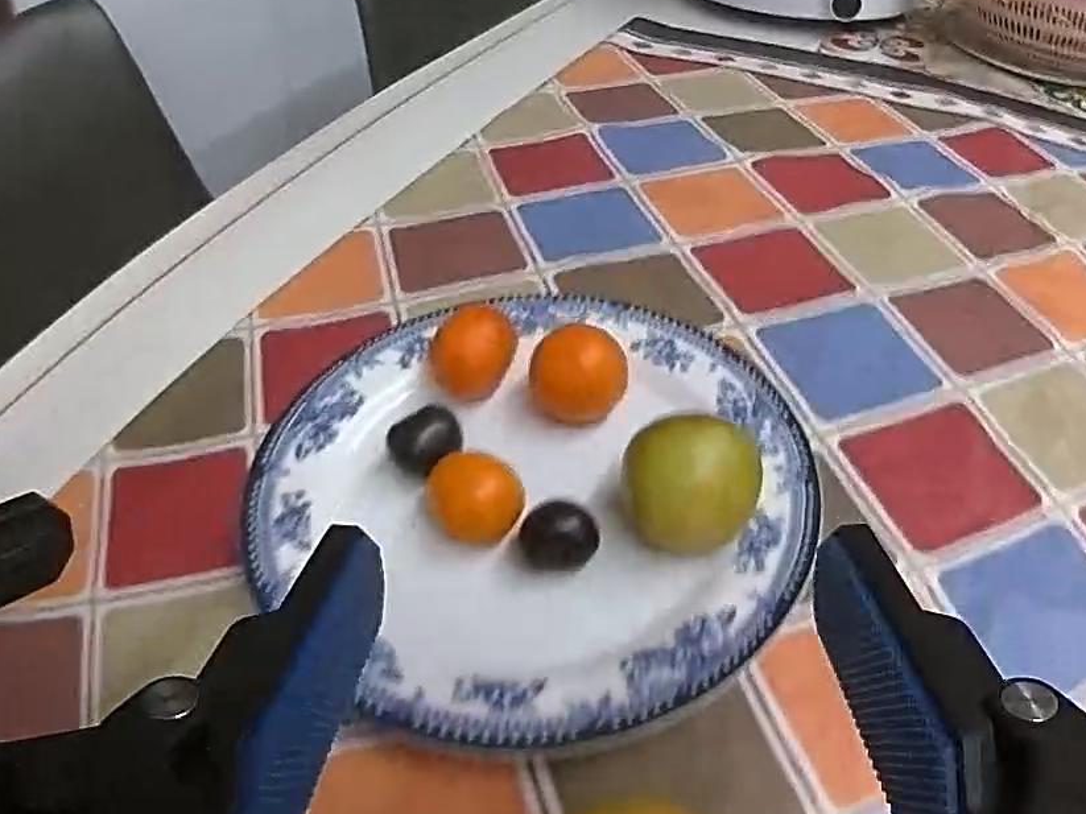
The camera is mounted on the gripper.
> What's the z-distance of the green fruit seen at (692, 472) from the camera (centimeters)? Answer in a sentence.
Along the camera's viewing axis, the green fruit seen at (692, 472) is 26.4 centimeters out.
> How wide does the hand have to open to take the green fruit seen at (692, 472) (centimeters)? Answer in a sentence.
A grasp on the green fruit seen at (692, 472) requires a jaw opening of about 4.6 centimeters.
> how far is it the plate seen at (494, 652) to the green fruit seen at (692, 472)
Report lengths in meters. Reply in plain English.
Straight-line distance, the plate seen at (494, 652) to the green fruit seen at (692, 472): 0.089 meters.
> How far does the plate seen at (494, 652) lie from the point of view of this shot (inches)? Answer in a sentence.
Measured from the camera, the plate seen at (494, 652) is 9.9 inches away.
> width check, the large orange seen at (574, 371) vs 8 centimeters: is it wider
No
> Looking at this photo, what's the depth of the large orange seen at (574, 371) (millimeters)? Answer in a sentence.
Looking through the camera, the large orange seen at (574, 371) is about 316 millimeters away.
